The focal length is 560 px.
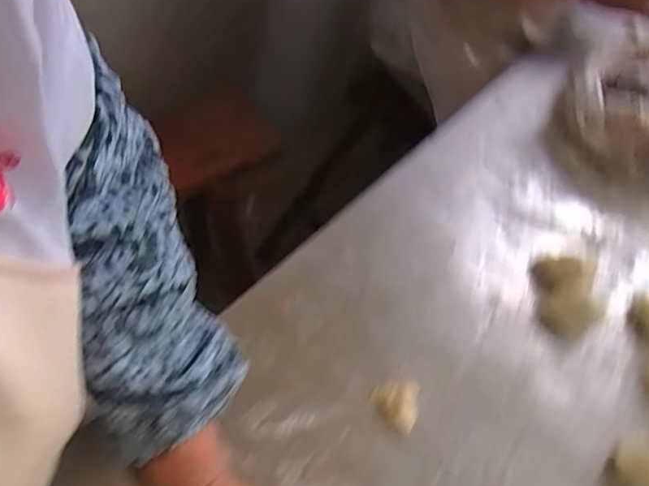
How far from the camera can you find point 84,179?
291mm

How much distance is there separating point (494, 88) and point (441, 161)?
15.2cm

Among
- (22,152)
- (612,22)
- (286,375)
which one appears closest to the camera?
(22,152)

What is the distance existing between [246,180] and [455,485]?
560 mm

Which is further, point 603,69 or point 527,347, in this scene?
point 603,69

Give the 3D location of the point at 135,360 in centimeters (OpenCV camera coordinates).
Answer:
(-12.2, 7.6, 35.0)

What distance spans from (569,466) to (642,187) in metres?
0.355

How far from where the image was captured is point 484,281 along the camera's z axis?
1.866ft

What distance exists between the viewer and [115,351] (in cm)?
34.2

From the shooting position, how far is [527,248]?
0.595m

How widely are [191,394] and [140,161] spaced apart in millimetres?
155

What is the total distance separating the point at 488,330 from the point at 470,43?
1.699ft

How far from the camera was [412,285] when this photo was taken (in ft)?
1.785

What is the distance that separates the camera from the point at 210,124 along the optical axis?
85.3 cm

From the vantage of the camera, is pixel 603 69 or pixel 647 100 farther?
pixel 603 69

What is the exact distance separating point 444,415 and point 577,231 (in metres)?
0.251

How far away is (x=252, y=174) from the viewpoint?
87.0 cm

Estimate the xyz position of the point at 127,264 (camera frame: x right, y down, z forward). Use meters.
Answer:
(-0.124, 0.013, 0.340)

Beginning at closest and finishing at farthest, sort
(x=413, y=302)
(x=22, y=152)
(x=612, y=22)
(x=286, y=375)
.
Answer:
(x=22, y=152), (x=286, y=375), (x=413, y=302), (x=612, y=22)

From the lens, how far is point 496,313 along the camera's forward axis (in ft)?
1.796

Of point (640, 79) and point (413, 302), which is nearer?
point (413, 302)

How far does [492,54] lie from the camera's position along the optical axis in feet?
2.883

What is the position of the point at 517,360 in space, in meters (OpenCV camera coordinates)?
(0.177, 0.109, 0.532)
